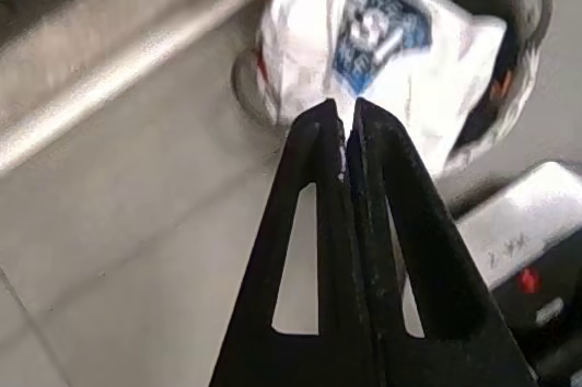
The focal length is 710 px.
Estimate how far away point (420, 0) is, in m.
0.925
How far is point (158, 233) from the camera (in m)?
1.294
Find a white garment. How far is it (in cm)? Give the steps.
Location: (370, 38)
Edge pixels: (268, 6), (488, 82)
Apparent span = √((488 − 268)² + (82 − 6)²) = 233 px
Real span ≈ 30.4 cm
Distance from the camera = focal length × real span ÷ apparent span = 710 × 30.4 ÷ 233 = 92.6 cm
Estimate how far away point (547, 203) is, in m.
1.002
